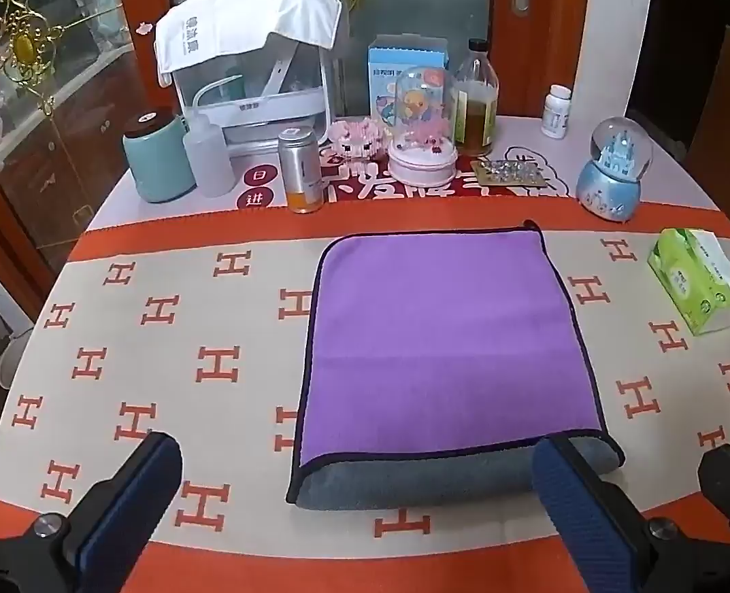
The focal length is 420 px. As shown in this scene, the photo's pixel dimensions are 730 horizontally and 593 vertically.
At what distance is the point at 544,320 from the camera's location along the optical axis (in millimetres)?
431

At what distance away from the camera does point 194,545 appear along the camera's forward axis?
290 millimetres

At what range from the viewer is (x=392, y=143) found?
0.602 meters

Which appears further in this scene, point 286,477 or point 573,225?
point 573,225

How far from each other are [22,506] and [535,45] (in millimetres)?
1097

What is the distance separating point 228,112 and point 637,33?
0.847 m

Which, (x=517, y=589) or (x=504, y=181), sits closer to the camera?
(x=517, y=589)

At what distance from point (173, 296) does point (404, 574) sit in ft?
1.321

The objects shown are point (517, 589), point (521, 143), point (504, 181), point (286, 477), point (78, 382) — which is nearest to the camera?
point (517, 589)

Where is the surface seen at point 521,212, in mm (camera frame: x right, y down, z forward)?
(223, -121, 563)

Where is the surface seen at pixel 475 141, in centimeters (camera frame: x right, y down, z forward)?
(18.3, -25.6, 64.4)

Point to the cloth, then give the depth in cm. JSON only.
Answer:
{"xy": [164, 348], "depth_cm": 42.9}

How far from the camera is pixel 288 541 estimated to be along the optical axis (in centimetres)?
29.7

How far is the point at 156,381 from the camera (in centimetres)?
40.0

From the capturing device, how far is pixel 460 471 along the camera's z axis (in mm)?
318

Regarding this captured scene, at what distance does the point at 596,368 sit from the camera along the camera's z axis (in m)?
0.394

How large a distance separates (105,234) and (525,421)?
0.644 metres

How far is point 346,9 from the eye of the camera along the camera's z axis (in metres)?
0.630
